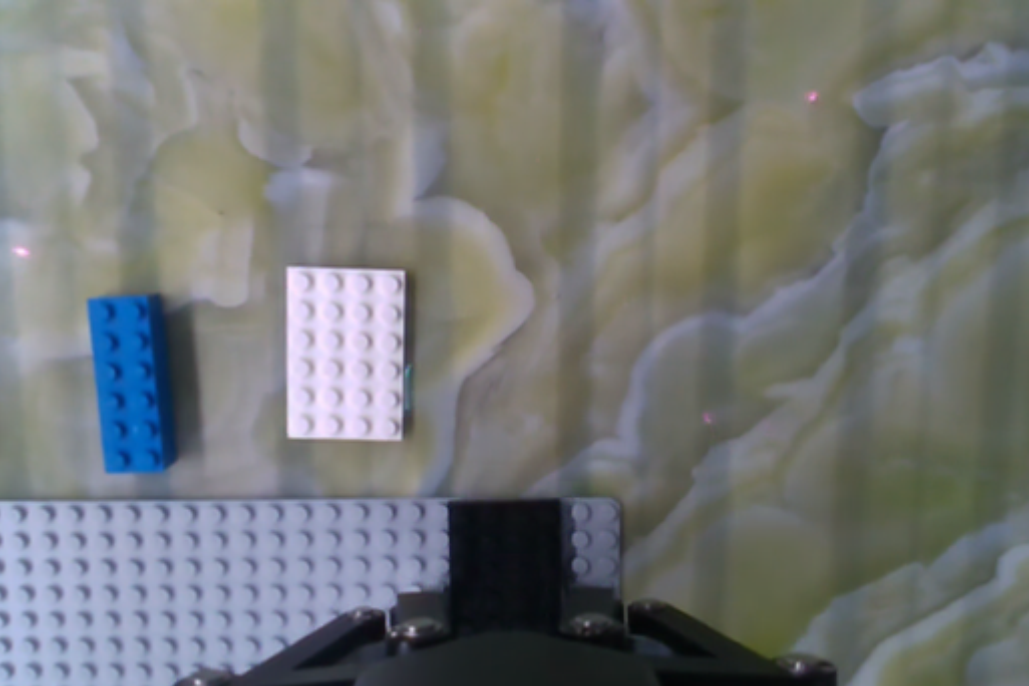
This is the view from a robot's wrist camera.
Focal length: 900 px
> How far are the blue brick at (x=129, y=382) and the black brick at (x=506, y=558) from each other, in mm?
about 111 millimeters
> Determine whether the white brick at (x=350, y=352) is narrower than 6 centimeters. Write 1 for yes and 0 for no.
1
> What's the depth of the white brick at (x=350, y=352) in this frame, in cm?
about 24.8 centimeters
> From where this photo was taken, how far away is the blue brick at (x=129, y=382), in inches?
about 9.5 inches
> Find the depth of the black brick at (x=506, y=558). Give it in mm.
about 242 millimeters
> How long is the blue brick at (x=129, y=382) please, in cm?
about 4.8 centimeters
